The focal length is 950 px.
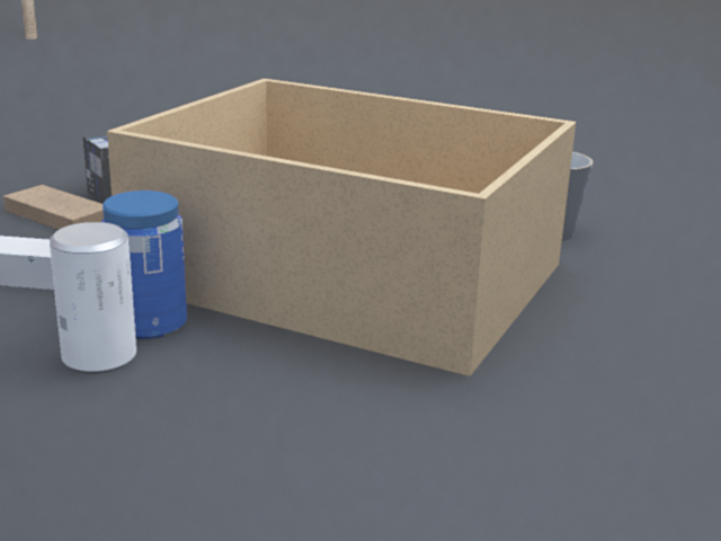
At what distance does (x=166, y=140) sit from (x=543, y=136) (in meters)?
0.414

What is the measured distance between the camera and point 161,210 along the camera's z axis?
868 millimetres

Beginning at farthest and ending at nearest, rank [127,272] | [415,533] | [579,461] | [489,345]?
[489,345]
[127,272]
[579,461]
[415,533]

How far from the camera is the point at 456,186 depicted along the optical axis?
1125 mm

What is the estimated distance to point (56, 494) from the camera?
2.251 ft

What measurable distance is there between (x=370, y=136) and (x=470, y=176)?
134 mm

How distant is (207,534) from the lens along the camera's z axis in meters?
0.650

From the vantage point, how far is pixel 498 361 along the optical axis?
35.04 inches

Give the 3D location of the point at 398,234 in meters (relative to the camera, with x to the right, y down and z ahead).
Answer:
(0.034, -0.032, 0.845)

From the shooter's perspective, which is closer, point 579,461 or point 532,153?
point 579,461

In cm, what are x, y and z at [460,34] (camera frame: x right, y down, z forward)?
(27.2, -64.5, 259.5)

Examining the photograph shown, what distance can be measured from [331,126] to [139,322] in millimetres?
397

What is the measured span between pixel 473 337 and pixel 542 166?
20.8 centimetres

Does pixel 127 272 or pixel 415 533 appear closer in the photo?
pixel 415 533

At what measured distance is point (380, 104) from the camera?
3.715 feet

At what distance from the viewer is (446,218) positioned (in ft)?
2.682

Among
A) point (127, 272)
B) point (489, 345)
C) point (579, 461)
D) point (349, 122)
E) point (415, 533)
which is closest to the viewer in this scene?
point (415, 533)

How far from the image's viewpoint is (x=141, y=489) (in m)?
0.694

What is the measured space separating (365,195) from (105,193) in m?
0.520

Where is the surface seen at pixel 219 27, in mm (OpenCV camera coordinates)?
(-384, -659, 2580)

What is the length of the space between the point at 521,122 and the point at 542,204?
128mm

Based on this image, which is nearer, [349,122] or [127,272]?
[127,272]

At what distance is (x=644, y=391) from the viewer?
2.776 feet
